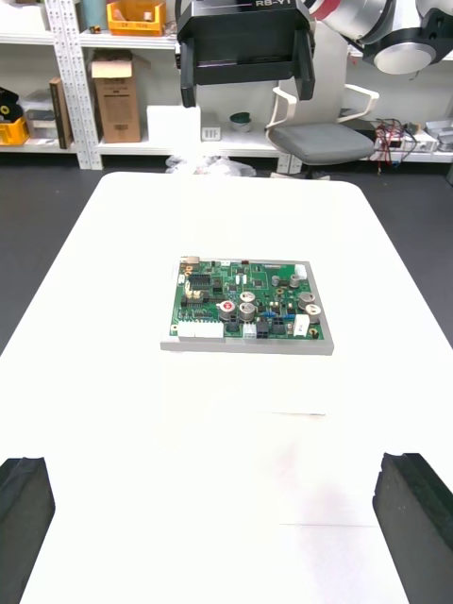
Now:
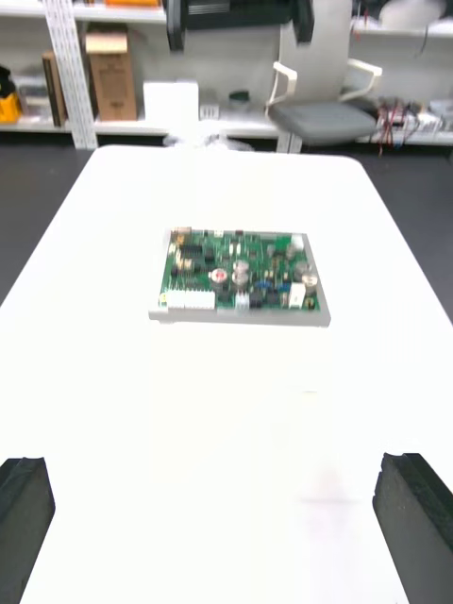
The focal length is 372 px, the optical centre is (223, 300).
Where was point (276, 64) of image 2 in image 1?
[275, 89]
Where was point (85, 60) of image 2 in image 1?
[91, 86]
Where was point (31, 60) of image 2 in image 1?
[39, 86]
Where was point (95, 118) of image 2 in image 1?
[100, 140]
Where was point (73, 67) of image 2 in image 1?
[79, 92]
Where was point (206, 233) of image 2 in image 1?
[213, 263]
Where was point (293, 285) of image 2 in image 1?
[298, 315]
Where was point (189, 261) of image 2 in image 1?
[197, 292]
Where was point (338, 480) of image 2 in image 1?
[343, 504]
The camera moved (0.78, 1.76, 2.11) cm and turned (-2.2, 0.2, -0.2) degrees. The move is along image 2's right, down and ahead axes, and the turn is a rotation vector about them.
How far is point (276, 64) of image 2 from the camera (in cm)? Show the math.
Same point in image 1: (275, 89)
Lens distortion: small
Corrected for the turn = (275, 89) rotated by (2.2, -0.2, 0.2) degrees = (276, 70)
Disparity in y = 70 − 64 = 6 px, too small to triangulate
Depth ≈ 186.7 cm
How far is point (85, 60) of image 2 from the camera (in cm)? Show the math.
Same point in image 1: (91, 86)
Lens distortion: small
Corrected for the turn = (91, 86) rotated by (2.2, -0.2, 0.2) degrees = (87, 66)
Disparity in y = 66 − 60 = 6 px, too small to triangulate
Depth ≈ 227.4 cm
